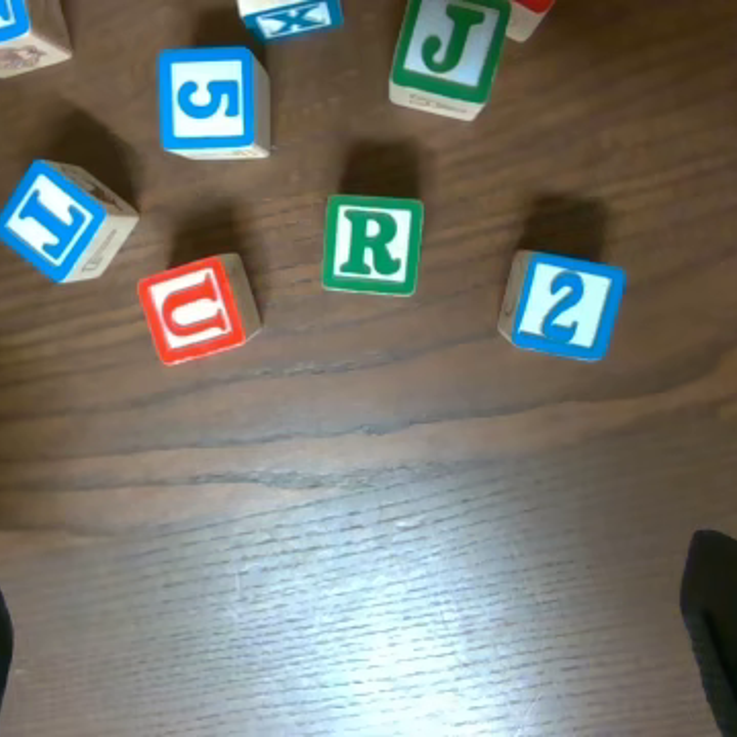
**If you removed whichever of the green picture cube located at (375, 224) or the cropped cube located at (66, 224) is further right in the image, which would remain?**
The cropped cube

**In the camera's view, which way would the green picture cube located at (375, 224) need to slide to line up with the cropped cube located at (66, 224): left or right?**
Left

